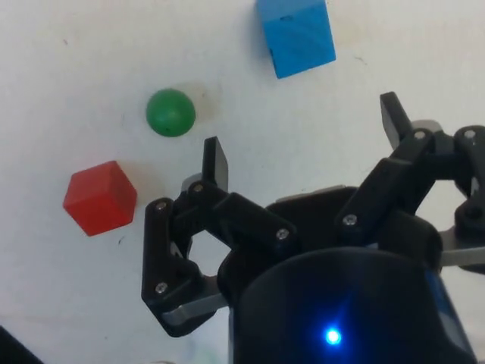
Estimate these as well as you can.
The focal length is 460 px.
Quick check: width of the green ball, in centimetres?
4.3

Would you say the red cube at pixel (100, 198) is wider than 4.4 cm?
yes

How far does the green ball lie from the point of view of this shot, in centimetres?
40.2

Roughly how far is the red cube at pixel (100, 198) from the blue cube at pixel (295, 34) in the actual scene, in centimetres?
23.6

